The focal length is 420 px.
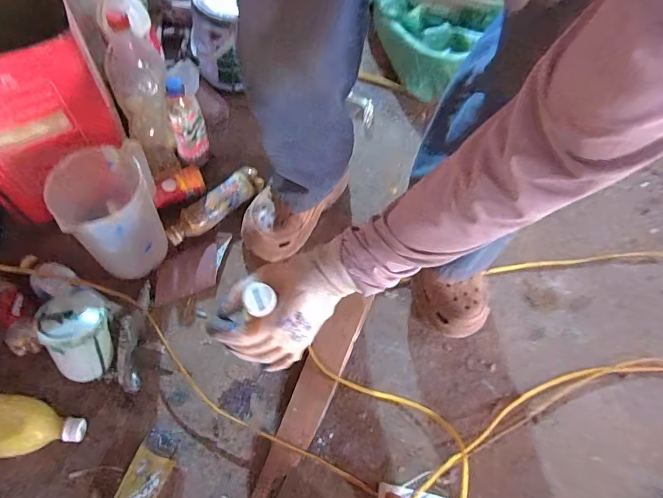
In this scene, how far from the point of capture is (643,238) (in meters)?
0.90

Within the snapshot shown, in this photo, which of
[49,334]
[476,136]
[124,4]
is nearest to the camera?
[476,136]

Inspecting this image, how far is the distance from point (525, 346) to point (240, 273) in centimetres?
50.6

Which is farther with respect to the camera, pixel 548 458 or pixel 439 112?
pixel 548 458

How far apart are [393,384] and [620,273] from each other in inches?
19.53

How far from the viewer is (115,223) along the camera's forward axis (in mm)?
541

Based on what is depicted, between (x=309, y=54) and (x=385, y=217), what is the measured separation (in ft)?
0.72

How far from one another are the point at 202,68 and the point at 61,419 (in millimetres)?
735

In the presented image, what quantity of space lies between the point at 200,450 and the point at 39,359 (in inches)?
11.67

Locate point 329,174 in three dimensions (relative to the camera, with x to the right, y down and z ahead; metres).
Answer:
(-0.005, -0.123, 0.685)

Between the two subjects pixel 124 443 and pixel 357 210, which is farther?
pixel 357 210

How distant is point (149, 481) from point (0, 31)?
741 millimetres

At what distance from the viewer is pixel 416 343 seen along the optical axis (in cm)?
73.3

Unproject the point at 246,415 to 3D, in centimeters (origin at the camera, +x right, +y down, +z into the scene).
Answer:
(-13.6, 26.2, 64.4)

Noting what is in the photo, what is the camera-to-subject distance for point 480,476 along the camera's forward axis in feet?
2.18

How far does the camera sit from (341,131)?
63.3cm

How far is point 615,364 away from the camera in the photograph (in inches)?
29.54

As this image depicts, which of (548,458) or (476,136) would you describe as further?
(548,458)

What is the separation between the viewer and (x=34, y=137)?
1.854 feet

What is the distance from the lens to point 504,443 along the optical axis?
26.74 inches

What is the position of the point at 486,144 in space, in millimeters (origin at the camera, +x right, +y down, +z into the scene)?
(110, -76, 316)

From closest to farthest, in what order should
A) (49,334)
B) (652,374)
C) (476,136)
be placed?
(476,136) < (49,334) < (652,374)

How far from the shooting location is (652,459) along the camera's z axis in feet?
2.27
